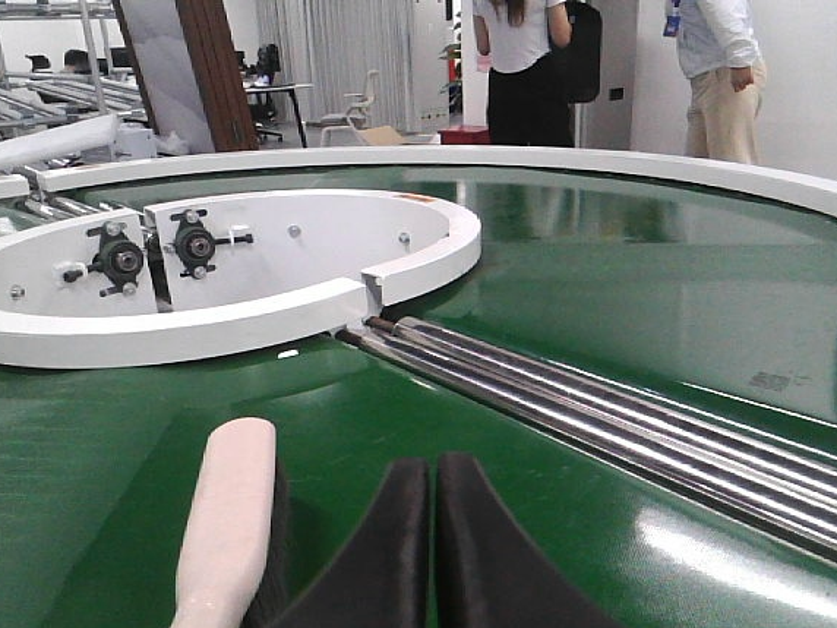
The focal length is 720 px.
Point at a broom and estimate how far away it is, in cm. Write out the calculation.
Pixel: (229, 527)
Edges: (179, 555), (282, 584)
Span in the image = sqrt((282 - 179)**2 + (584 - 555)**2) = 107 px
Actual span ~ 4.5 cm
Depth = focal length * actual span / span in the image = 720 * 4.5 / 107 = 30.3 cm
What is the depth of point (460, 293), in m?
0.787
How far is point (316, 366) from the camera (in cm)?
61.0
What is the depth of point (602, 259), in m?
0.874
